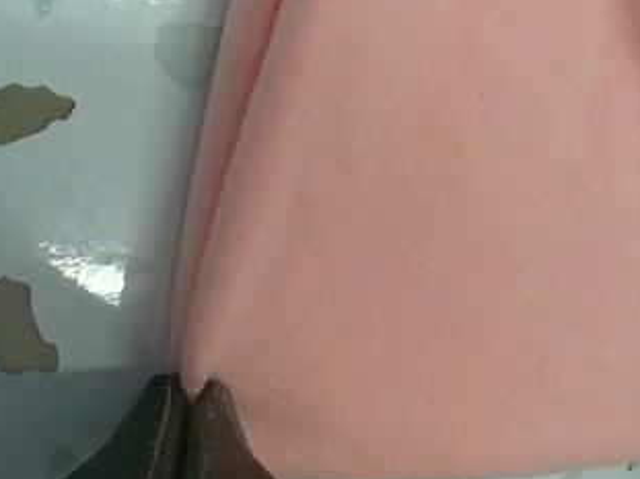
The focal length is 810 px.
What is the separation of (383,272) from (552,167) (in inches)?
1.88

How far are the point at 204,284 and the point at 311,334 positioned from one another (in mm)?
26

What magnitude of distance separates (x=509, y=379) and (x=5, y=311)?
0.380 ft

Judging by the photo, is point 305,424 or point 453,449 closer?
point 305,424

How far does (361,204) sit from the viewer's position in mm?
153

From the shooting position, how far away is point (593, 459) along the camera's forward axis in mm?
221

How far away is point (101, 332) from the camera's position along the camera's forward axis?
13.7cm

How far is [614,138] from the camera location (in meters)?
0.189

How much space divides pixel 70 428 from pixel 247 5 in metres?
0.080

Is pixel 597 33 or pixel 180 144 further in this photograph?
pixel 597 33

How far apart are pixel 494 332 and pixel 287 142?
7.3 cm

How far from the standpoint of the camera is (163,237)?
0.140 meters

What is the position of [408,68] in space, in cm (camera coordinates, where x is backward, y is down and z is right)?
(-15.1, -3.1, 1.6)

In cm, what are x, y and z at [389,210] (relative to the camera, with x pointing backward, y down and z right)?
(-15.7, -0.5, 1.3)

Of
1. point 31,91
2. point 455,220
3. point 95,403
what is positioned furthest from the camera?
point 455,220

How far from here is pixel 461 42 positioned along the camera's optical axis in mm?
156

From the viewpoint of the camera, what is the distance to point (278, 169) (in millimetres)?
138

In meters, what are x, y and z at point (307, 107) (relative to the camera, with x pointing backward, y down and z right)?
(-0.139, -0.023, -0.002)

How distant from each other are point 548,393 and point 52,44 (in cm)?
14.1

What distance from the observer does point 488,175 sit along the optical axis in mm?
169

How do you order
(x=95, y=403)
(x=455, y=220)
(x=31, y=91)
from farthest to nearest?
(x=455, y=220)
(x=95, y=403)
(x=31, y=91)

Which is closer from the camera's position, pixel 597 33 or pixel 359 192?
pixel 359 192

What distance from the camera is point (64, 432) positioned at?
0.138 m
